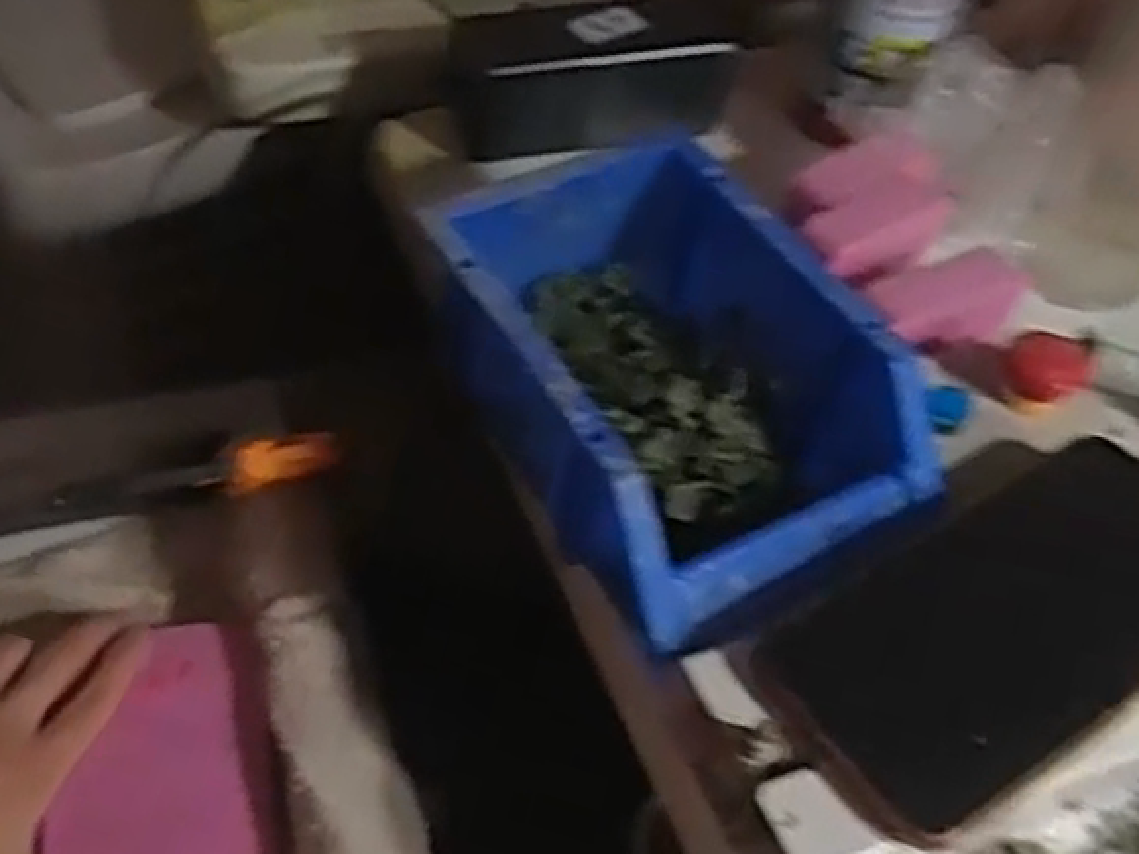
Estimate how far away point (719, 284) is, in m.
0.40
